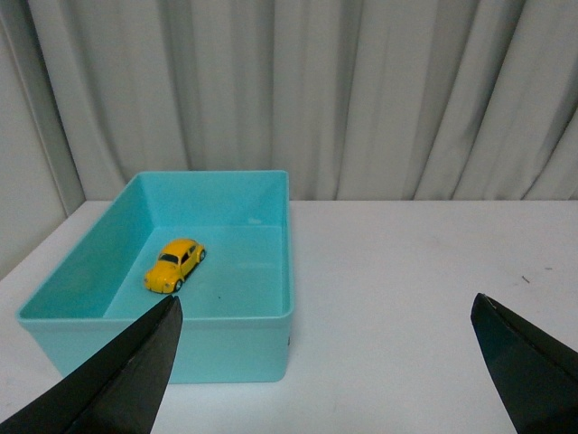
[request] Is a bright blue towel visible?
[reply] No
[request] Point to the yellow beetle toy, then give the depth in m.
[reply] <176, 264>, 0.46 metres
